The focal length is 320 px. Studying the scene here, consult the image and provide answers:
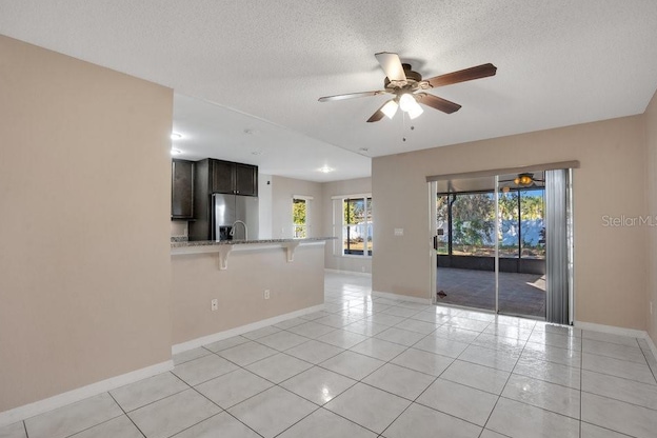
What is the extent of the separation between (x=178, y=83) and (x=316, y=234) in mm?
6643

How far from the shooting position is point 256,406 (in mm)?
2171

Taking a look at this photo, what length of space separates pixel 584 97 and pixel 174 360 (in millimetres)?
4650

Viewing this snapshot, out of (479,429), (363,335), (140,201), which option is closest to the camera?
(479,429)

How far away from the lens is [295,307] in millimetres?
4338

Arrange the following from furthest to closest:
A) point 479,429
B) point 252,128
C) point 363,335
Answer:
point 252,128, point 363,335, point 479,429

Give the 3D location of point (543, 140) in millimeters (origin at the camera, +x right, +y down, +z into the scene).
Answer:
(2794, -1018, 4096)

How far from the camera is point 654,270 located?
3.09 m

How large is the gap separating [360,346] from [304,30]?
2853 mm

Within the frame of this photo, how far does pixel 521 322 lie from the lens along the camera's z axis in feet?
13.5

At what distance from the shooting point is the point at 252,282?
12.4ft

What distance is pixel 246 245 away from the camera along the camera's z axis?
3.70m

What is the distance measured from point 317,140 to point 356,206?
161 inches

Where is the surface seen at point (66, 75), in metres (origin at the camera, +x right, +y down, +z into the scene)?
(-1.90, -1.04, 2.29)

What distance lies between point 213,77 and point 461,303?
15.6 ft

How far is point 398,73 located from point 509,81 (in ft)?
4.04

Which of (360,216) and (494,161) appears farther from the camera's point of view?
(360,216)

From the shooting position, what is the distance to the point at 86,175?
2353 mm

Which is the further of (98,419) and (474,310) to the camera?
(474,310)

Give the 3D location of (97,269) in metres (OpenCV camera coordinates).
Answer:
(-1.75, 0.38, 2.38)

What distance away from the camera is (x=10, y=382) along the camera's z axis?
2.01 metres

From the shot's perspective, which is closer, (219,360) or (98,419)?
(98,419)

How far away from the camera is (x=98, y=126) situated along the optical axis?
2415 mm
